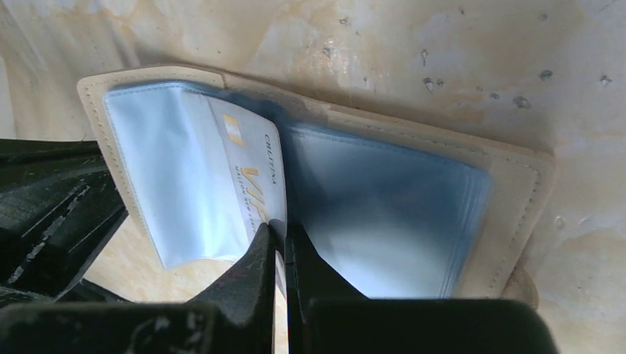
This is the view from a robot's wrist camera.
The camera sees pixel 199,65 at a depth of 13.5 centimetres.
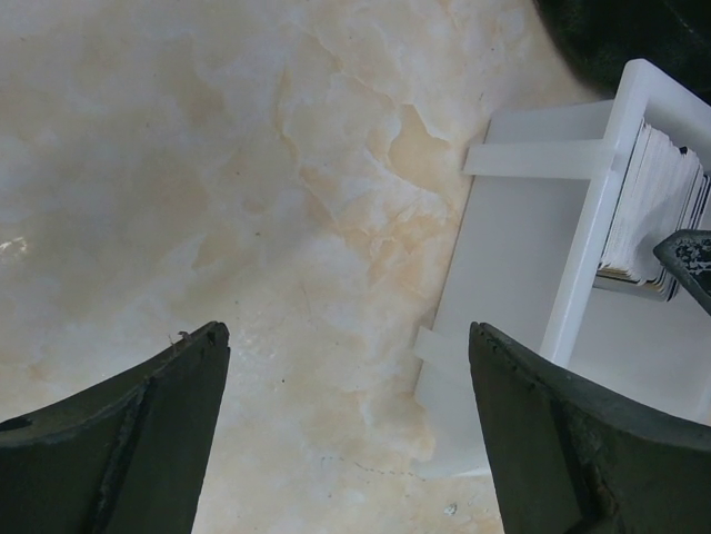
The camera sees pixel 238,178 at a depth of 18.2 centimetres.
